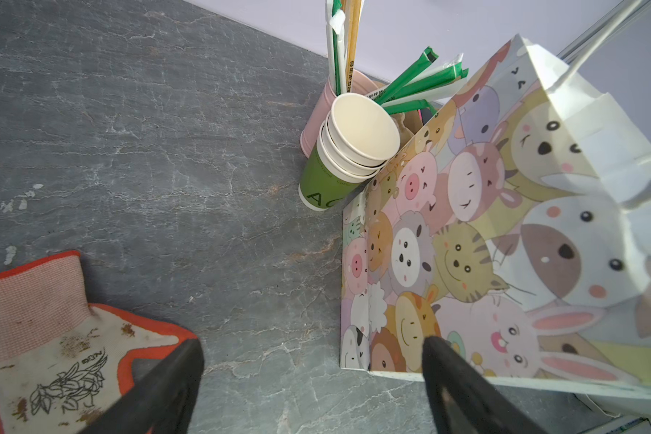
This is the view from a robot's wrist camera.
how far to the pink cup at <364, 85> from the fingertips
A. 672 mm
B. 383 mm
C. 1181 mm
B
